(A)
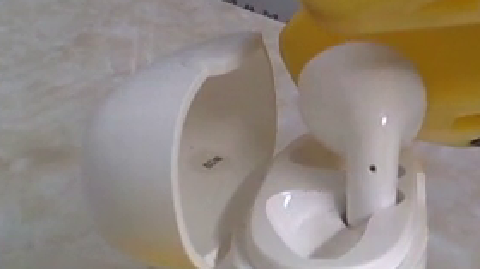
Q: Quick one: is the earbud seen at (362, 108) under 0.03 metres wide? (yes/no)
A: yes
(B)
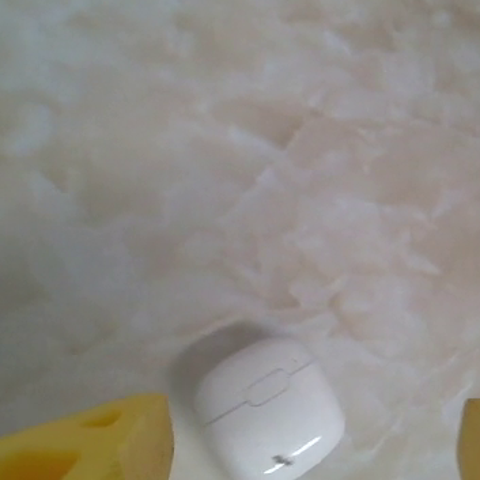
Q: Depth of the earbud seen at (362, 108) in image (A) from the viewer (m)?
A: The earbud seen at (362, 108) in image (A) sits about 0.076 metres away.
